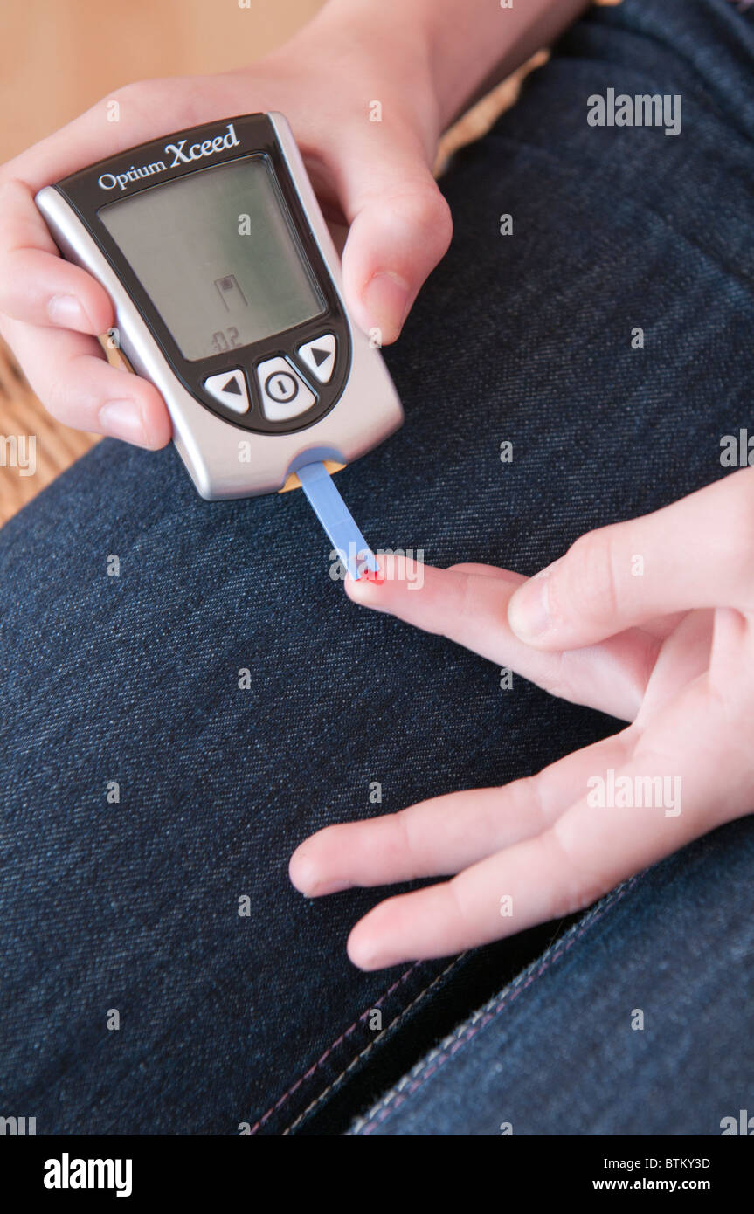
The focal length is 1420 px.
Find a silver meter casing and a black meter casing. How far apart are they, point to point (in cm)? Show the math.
Silver meter casing: pixel (192, 416), depth ≈ 29.2 cm
Black meter casing: pixel (224, 299), depth ≈ 30.3 cm
Offset across the image ≈ 2.7 cm
Depth offset = 30.3 − 29.2 = 1.1 cm
Distance = √(offset across the image² + depth offset²) = √(2.7² + 1.1²) = 2.9 cm
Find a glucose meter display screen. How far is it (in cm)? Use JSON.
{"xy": [217, 256], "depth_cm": 30.3}
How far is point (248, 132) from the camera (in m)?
0.305
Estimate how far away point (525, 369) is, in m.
0.316
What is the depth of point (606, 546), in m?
0.266
